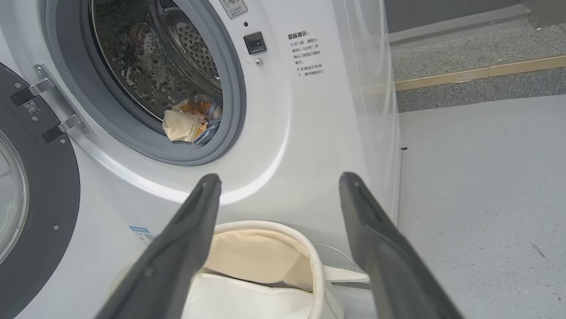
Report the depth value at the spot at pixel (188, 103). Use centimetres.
~60.8 centimetres
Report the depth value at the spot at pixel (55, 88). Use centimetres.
~48.6 centimetres
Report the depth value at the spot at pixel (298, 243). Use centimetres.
~45.3 centimetres
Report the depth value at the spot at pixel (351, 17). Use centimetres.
~32.1 centimetres
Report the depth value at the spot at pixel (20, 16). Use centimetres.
~41.5 centimetres
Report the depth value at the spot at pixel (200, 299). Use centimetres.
~52.8 centimetres
